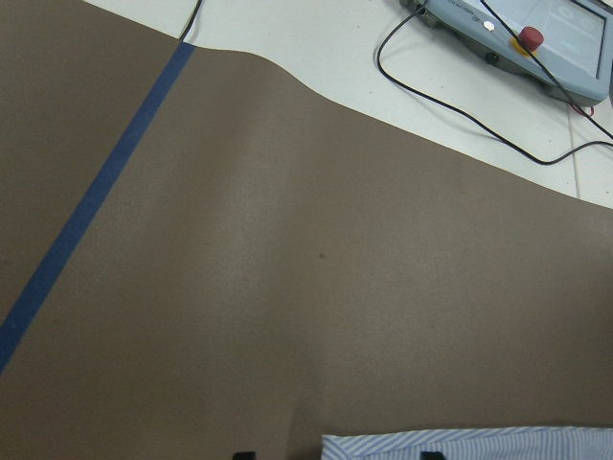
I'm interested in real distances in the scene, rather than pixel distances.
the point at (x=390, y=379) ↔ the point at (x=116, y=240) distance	0.151 metres
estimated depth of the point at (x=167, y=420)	0.186 metres
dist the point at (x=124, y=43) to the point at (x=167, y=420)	0.223 metres
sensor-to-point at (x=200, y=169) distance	0.249 metres
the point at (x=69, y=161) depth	0.229 metres
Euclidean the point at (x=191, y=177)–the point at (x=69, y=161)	0.061 metres
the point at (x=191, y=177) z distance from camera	0.244 metres
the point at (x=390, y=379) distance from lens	0.222 metres
